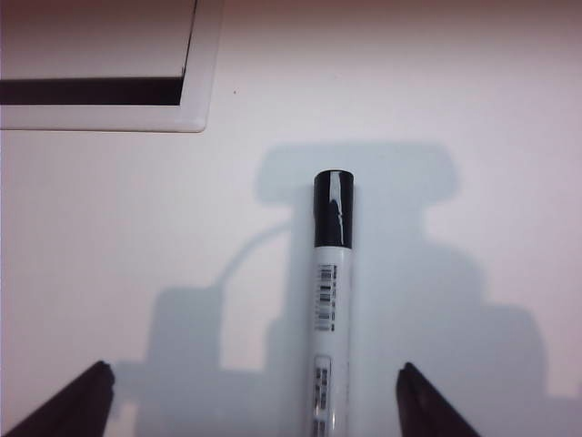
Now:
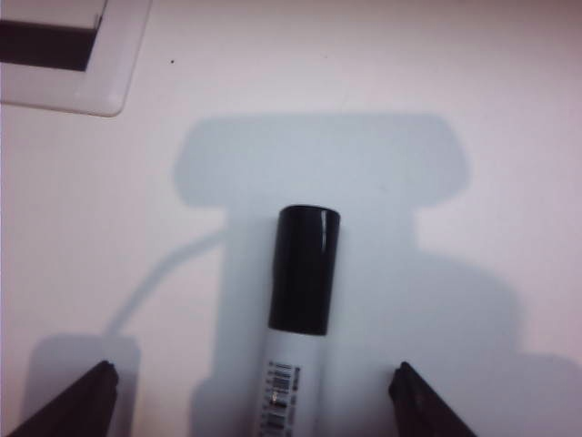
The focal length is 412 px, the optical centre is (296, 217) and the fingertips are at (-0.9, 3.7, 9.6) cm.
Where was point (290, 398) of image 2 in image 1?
[332, 283]
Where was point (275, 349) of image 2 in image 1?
[320, 258]
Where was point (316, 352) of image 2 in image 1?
[346, 257]
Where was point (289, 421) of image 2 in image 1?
[333, 296]
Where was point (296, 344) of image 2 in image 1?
[333, 253]
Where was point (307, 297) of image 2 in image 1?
[337, 225]
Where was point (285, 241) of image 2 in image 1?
[320, 194]
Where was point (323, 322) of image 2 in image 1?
[348, 241]
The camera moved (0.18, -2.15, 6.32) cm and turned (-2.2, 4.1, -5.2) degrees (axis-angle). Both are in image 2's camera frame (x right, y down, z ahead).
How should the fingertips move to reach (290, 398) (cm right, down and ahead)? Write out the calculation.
Same point in image 1: (332, 283)
Lens distortion: small
Corrected for the turn = (332, 283) rotated by (2.2, -4.1, 5.2) degrees = (297, 268)
Shift in y = 268 - 398 = -130 px
Pixels from centre = 268 - 217 = 51 px
Depth = (focal length * move down - pixels from centre * move ahead) / shift = (412 * (-2.15) - 51 * 6.32) / (-130) = (-885.8 - 322.32) / (-130) = -1208.12 / (-130) = 9.3 cm
Right of the camera = (x - centre x) * depth / focal length = (290 - 296) * 9.3 / 412 = -0.1 cm
Down from the camera = (y - centre y) * depth / focal length = (398 - 217) * 9.3 / 412 = 4.1 cm
Offset = (right, down, depth) - fingertips = (-0.1, 4.1, 9.3) - (-0.9, 3.7, 9.6) = (0.8, 0.4, -0.3) cm
Between the fingers? yes
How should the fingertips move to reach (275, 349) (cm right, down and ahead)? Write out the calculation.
Same point in image 1: (320, 258)
Lens distortion: small
Corrected for the turn = (320, 258) rotated by (2.2, -4.1, 5.2) degrees = (287, 243)
Shift in y = 243 - 349 = -106 px
Pixels from centre = 243 - 217 = 26 px
Depth = (focal length * move down - pixels from centre * move ahead) / shift = (412 * (-2.15) - 26 * 6.32) / (-106) = (-885.8 - 164.32) / (-106) = -1050.12 / (-106) = 9.9 cm
Right of the camera = (x - centre x) * depth / focal length = (275 - 296) * 9.9 / 412 = -0.5 cm
Down from the camera = (y - centre y) * depth / focal length = (349 - 217) * 9.9 / 412 = 3.2 cm
Offset = (right, down, depth) - fingertips = (-0.5, 3.2, 9.9) - (-0.9, 3.7, 9.6) = (0.4, -0.5, 0.3) cm
Between the fingers? maybe
